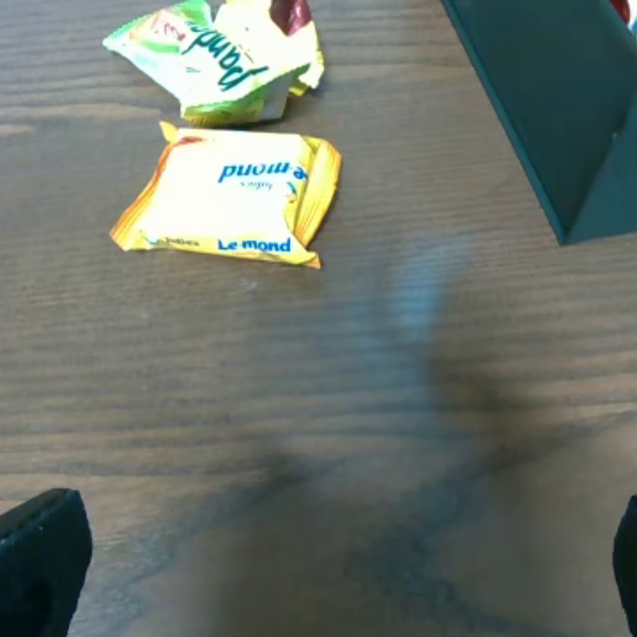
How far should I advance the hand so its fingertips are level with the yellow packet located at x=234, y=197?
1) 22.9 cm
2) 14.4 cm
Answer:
2)
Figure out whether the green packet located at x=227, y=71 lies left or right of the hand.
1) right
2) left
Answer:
2)
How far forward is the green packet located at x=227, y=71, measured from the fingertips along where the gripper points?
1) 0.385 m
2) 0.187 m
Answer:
2)
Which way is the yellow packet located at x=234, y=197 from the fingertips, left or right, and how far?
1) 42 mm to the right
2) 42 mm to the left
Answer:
2)
